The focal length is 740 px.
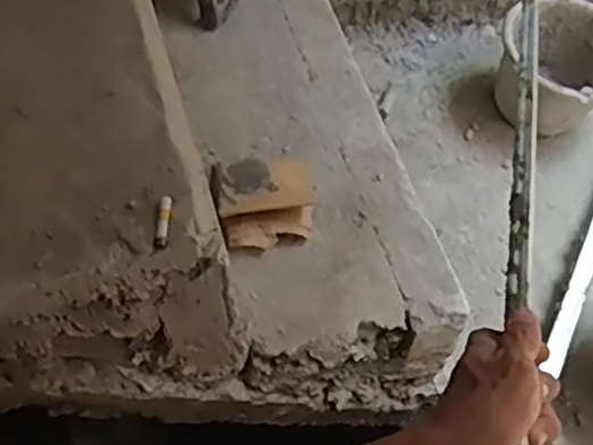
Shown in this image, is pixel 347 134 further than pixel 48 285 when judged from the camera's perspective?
Yes

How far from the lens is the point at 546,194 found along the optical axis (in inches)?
52.73

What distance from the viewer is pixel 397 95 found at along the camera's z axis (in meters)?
1.44

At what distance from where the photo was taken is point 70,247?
25.35 inches

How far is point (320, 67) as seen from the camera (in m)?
1.12

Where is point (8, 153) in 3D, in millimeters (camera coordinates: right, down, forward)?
(-277, -65, 723)

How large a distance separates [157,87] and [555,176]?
2.869 ft

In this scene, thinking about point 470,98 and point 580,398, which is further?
point 470,98

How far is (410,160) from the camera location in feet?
4.43

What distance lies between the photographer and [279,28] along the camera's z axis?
1158mm

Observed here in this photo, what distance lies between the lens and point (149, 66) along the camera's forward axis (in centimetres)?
76.9

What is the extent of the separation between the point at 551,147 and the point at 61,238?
103.5cm

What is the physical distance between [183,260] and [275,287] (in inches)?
9.53

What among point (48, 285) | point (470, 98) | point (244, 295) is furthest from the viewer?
point (470, 98)

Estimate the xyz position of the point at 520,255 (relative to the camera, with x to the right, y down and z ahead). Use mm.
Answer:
(157, 24, 522)

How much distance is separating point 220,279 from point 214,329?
8.8 cm

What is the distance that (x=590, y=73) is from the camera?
1.41m

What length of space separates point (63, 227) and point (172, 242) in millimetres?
102

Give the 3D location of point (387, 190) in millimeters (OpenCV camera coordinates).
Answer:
(119, -40, 976)

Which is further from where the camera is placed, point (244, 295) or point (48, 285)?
point (244, 295)

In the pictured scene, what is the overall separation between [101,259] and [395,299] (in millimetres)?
376

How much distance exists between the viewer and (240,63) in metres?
1.11

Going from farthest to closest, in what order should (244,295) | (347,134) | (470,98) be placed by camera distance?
(470,98), (347,134), (244,295)
